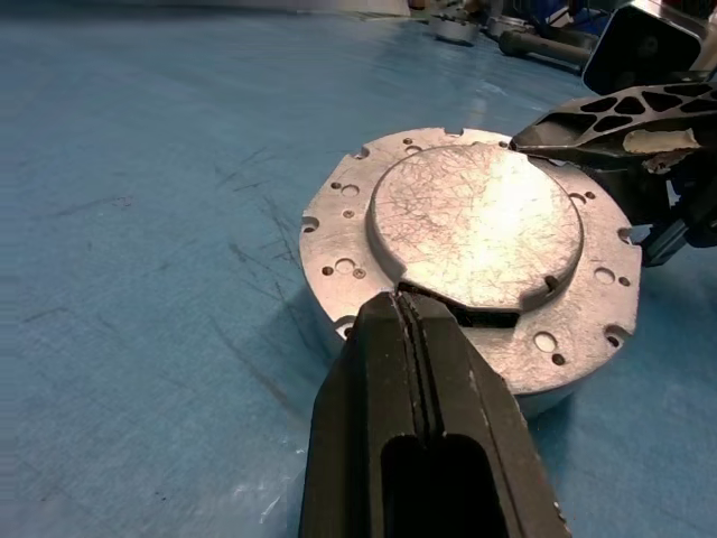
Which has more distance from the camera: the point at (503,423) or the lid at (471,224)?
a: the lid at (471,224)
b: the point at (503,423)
a
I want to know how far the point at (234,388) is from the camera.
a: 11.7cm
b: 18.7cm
a
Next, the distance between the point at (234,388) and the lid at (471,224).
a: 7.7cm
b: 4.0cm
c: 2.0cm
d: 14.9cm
a
